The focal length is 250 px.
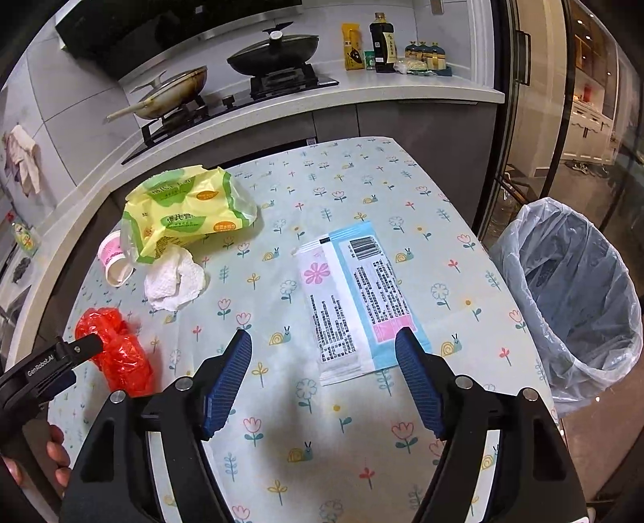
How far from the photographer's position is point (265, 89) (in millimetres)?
649

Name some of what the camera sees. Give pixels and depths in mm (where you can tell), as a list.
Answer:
- red bag [119,350]: 165 mm
- clear bag [571,290]

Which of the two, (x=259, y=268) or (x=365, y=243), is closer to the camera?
(x=365, y=243)

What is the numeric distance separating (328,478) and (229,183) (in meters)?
0.296

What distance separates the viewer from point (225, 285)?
25.1 centimetres

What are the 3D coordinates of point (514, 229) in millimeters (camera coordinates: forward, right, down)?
(218, 215, -47)

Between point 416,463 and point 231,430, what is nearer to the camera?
point 416,463

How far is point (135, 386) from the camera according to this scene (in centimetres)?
16.1

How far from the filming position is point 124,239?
8.69 inches

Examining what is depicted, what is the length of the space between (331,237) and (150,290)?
0.719 feet

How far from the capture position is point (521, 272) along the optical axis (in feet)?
0.614

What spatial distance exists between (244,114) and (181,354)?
1.867 feet

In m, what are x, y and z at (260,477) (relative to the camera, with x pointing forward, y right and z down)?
(0.130, -0.046, 0.150)

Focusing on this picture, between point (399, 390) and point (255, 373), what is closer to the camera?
point (399, 390)

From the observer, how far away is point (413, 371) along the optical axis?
0.091m

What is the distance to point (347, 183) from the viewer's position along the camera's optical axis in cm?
32.7

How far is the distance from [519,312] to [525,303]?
1.4cm

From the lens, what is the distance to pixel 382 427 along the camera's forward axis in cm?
14.4
